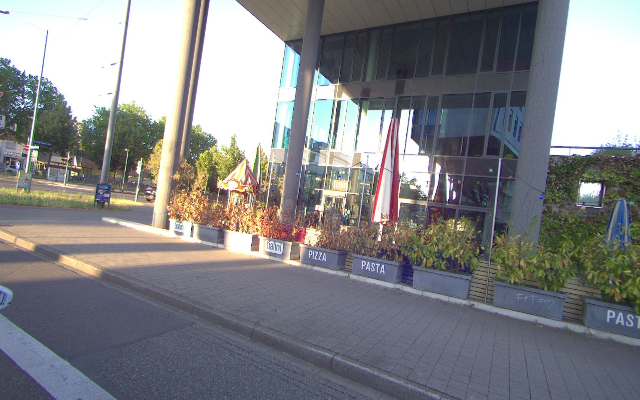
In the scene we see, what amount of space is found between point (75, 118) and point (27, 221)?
52681mm

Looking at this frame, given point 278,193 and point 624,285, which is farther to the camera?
point 278,193

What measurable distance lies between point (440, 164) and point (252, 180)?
27.1ft

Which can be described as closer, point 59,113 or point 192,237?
point 192,237

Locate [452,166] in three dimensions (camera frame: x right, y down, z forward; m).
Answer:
(5.69, -1.80, 14.31)

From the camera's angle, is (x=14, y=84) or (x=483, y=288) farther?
(x=14, y=84)

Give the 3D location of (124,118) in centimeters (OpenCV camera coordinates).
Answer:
(-3492, -1541, 5835)

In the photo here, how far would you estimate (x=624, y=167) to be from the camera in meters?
15.3

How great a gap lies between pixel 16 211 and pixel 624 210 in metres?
22.8

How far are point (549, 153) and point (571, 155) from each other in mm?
11878

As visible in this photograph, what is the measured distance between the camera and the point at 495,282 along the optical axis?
5.61 m

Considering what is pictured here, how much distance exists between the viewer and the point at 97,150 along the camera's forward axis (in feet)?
183

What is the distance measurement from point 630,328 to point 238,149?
30.8 meters

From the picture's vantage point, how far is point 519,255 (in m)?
5.60

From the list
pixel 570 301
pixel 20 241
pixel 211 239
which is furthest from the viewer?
pixel 211 239

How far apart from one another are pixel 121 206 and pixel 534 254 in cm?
2187

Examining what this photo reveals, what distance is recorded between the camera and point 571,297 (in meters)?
5.47

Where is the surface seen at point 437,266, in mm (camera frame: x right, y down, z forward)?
(2157, 1025, 6120)

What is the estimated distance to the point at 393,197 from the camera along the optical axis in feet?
35.0

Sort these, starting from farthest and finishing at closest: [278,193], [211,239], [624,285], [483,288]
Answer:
[278,193] → [211,239] → [483,288] → [624,285]

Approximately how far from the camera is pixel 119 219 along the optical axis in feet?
43.7

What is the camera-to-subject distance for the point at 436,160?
48.1ft

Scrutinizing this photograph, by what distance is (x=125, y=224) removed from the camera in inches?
442
